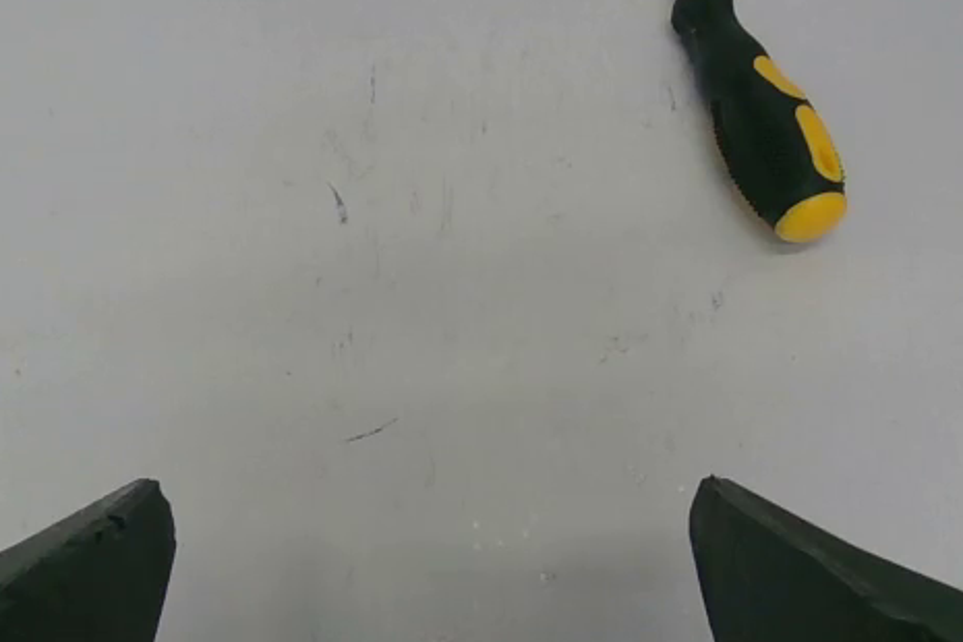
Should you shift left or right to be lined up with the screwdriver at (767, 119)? Right
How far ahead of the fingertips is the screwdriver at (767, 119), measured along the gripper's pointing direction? 4.6 inches
